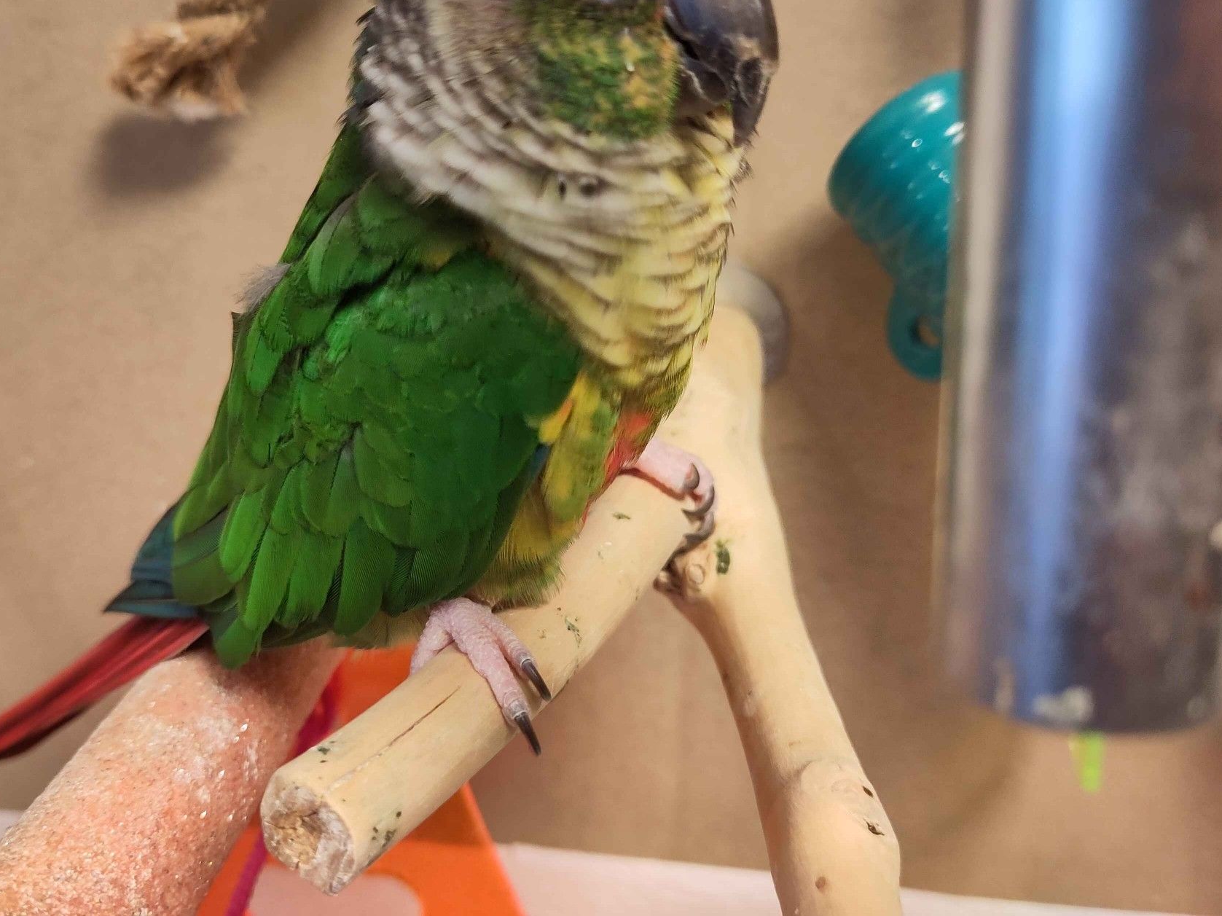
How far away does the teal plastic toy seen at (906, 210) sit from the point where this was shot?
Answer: 249 mm
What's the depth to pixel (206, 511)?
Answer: 221 mm
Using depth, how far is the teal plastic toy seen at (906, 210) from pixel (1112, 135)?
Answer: 156 mm
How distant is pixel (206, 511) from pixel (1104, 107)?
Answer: 168 mm
